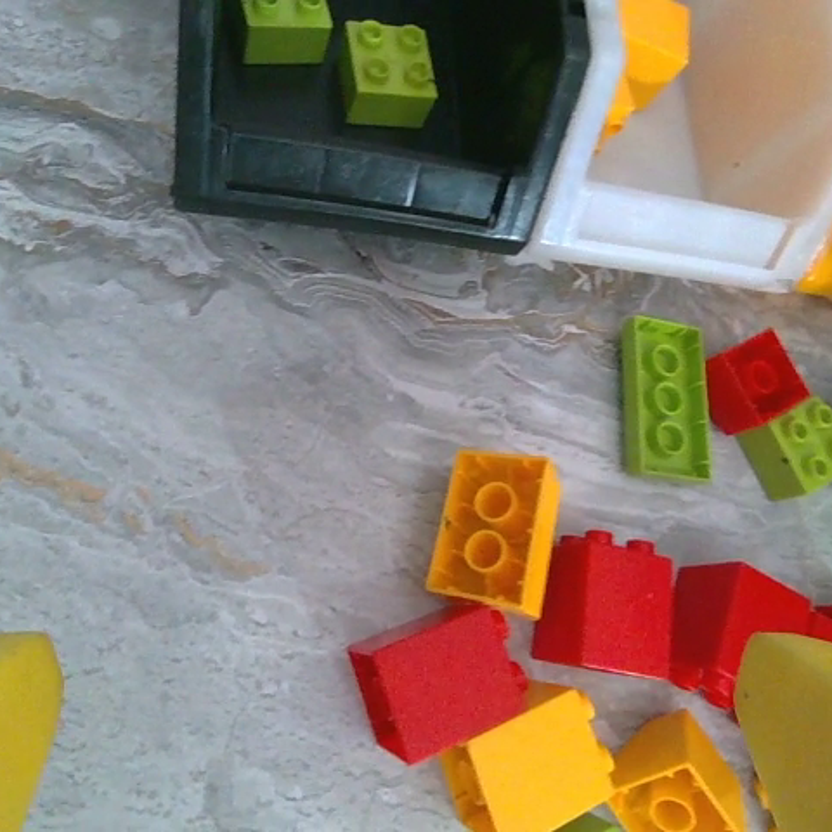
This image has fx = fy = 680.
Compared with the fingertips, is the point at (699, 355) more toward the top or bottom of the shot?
Top.
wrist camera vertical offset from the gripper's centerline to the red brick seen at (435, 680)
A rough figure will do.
Down 8 centimetres.
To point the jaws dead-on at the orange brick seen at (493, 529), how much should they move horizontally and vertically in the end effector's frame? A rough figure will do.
Right 3 centimetres and down 6 centimetres.
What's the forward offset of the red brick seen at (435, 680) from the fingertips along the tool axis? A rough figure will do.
7 centimetres.
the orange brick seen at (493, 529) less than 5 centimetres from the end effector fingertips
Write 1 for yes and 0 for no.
0
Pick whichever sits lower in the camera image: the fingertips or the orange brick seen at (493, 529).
The fingertips.
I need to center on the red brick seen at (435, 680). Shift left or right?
Right.
